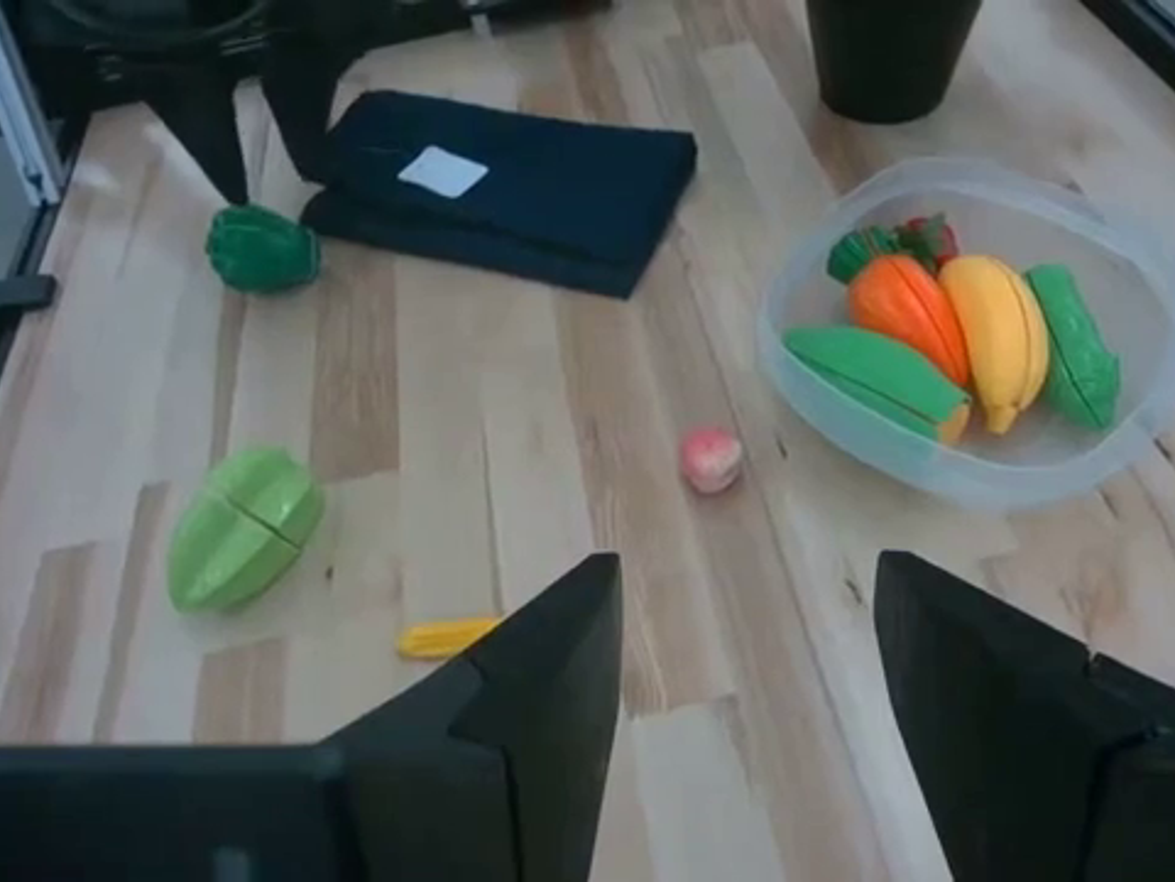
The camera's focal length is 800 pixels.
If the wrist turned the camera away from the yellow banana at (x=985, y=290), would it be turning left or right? left
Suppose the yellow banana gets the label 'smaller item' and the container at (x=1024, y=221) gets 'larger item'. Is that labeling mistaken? no
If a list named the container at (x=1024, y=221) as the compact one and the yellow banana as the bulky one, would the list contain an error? yes
